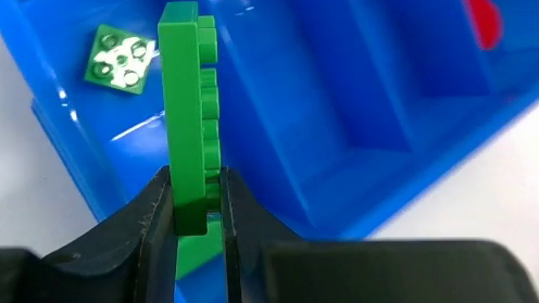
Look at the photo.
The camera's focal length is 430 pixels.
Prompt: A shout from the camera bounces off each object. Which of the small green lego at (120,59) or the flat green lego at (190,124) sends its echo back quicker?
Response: the flat green lego

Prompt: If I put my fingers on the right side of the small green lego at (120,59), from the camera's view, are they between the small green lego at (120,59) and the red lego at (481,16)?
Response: yes

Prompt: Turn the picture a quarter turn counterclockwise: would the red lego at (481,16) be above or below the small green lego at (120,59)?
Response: above

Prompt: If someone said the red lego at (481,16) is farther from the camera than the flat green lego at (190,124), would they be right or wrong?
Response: right

